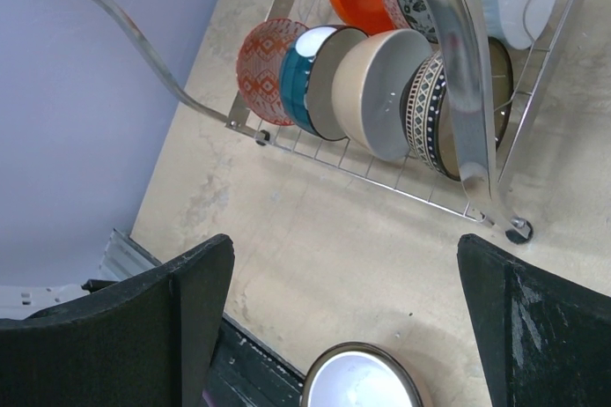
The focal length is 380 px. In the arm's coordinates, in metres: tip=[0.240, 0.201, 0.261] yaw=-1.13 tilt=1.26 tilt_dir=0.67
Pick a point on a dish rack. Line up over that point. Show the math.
Dish rack: pixel (473, 197)
Going straight down, the gripper lands at: (505, 284)
Offset right in the image ≈ 0.017 m (measured in the arm's xy plane; from this camera angle, the point appears left of the landing spot)
Offset up in the image ≈ 0.045 m
Image right, in the arm's axes = (cos(yaw), sin(yaw)) = (cos(-1.13), sin(-1.13)) = (0.427, -0.904)
Image up, in the arm's axes = (-sin(yaw), cos(yaw)) = (0.904, 0.427)
Move = offset right × image right + offset up × image up = 0.017 × (0.427, -0.904) + 0.045 × (0.904, 0.427) = (0.048, 0.004) m
Target = tip + move = (0.240, 0.201) + (0.048, 0.004) = (0.288, 0.205) m
Distance to move = √(0.048² + 0.004²) = 0.048 m
Lined up already (within 0.02 m)? 0.048 ≥ 0.02, so no
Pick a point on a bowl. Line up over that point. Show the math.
Bowl: pixel (268, 41)
Going straight down, the gripper lands at: (505, 284)
Offset right in the image ≈ -0.176 m
Offset up in the image ≈ 0.250 m
Image right, in the arm's axes = (cos(yaw), sin(yaw)) = (cos(-1.13), sin(-1.13)) = (0.427, -0.904)
Image up, in the arm's axes = (-sin(yaw), cos(yaw)) = (0.904, 0.427)
Move = offset right × image right + offset up × image up = -0.176 × (0.427, -0.904) + 0.250 × (0.904, 0.427) = (0.151, 0.266) m
Target = tip + move = (0.240, 0.201) + (0.151, 0.266) = (0.391, 0.467) m
Distance to move = √(0.151² + 0.266²) = 0.306 m
Lined up already (within 0.02 m)? 0.306 ≥ 0.02, so no
